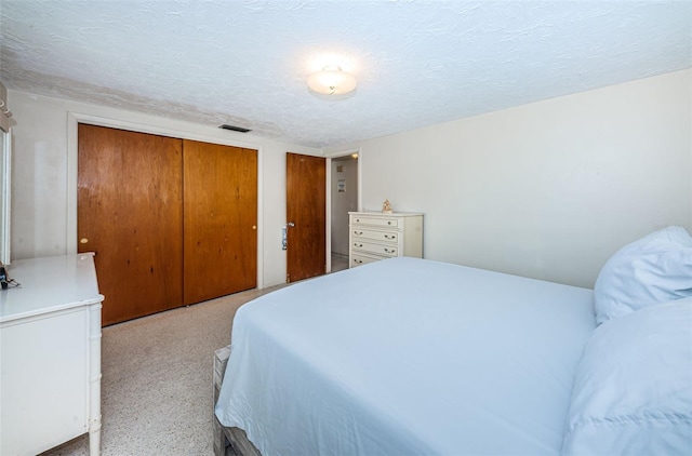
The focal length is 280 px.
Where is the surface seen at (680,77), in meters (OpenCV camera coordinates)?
(2.33, -1.05, 1.92)

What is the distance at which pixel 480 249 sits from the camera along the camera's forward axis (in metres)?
2.92

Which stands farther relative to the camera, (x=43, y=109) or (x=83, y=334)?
(x=43, y=109)

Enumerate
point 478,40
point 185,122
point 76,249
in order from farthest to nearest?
point 185,122 → point 76,249 → point 478,40

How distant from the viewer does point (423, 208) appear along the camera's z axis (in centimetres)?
338

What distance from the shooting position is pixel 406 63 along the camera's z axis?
181cm

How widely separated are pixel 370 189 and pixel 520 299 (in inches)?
108

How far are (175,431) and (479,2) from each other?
2668 millimetres

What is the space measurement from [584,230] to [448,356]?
220 cm

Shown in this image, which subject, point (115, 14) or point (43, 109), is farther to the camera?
point (43, 109)

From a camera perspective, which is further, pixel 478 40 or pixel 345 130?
pixel 345 130

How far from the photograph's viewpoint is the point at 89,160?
8.52 ft

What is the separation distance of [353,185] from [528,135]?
3695mm

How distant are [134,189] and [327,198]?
2.60m

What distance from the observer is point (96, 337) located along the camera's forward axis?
51.0 inches

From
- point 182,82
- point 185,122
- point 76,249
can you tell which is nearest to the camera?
point 182,82

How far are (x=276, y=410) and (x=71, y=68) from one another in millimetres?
2539

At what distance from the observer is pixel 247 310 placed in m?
1.32

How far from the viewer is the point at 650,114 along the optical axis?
2.03 m

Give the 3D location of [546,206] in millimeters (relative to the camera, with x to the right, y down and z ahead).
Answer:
(1808, -190, 2492)

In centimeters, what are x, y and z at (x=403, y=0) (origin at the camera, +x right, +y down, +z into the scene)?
(26, -104, 127)

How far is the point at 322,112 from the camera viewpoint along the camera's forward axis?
2.76 metres

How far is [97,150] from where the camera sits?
2.64 metres
